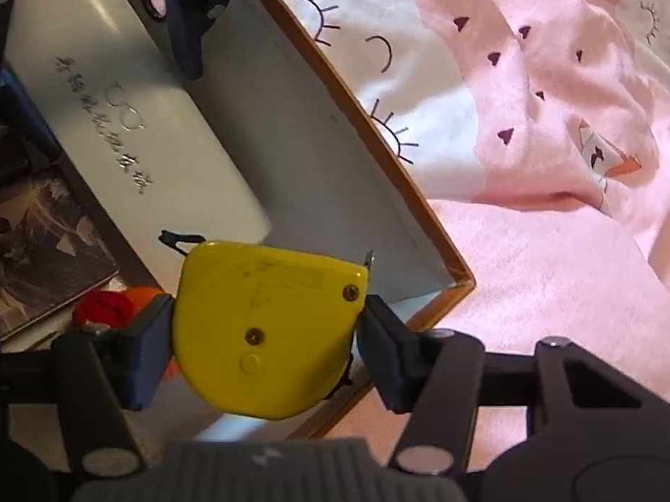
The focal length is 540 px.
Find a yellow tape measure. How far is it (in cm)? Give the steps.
Pixel: (271, 328)
Opposite edges: (249, 417), (279, 248)
Size in the image = sqrt((279 - 249)^2 + (417 - 248)^2) = 172 px
Actual size ≈ 4.5 cm
Depth = focal length * actual size / size in the image = 540 * 4.5 / 172 = 14.1 cm
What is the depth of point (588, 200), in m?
0.355
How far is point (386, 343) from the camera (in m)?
0.111
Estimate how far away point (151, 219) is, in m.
0.213
